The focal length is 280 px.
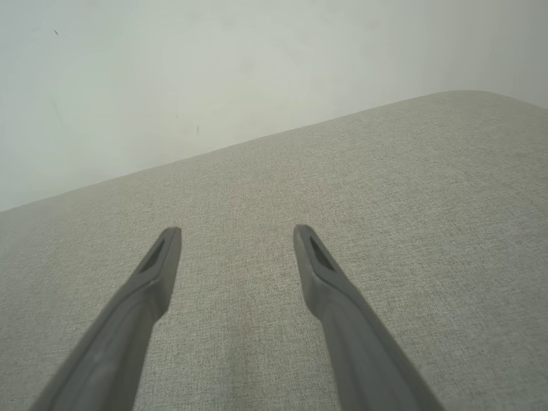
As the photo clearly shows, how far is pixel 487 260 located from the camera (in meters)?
0.187

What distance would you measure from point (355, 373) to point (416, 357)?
0.382ft

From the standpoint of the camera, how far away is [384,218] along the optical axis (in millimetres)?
231

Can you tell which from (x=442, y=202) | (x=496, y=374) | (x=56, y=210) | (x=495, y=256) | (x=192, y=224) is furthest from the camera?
(x=56, y=210)

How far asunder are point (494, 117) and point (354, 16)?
337 mm

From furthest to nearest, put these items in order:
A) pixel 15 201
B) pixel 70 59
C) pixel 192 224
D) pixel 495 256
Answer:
1. pixel 15 201
2. pixel 70 59
3. pixel 192 224
4. pixel 495 256

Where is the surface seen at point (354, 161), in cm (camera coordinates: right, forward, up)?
(8.6, 31.2, 4.7)

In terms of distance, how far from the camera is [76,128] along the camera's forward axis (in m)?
0.595

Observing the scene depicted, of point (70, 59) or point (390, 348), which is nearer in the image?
point (390, 348)

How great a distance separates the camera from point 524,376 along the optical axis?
0.135m

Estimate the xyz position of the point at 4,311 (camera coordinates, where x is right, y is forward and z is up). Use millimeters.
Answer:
(-253, 224, -99)

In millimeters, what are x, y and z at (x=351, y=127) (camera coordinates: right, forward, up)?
(106, 404, 108)

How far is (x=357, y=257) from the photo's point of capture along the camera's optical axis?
20.6cm

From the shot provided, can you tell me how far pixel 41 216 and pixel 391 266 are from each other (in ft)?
1.533

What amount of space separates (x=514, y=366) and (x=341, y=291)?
0.131m

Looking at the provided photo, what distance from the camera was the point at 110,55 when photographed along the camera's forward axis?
0.534m

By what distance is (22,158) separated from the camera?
0.615 m

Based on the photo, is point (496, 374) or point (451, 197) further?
point (451, 197)

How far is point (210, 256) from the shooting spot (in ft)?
0.760

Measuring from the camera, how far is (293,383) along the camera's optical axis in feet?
0.487

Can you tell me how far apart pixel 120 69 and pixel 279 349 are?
2.020 ft

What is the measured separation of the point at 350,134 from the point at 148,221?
0.901ft
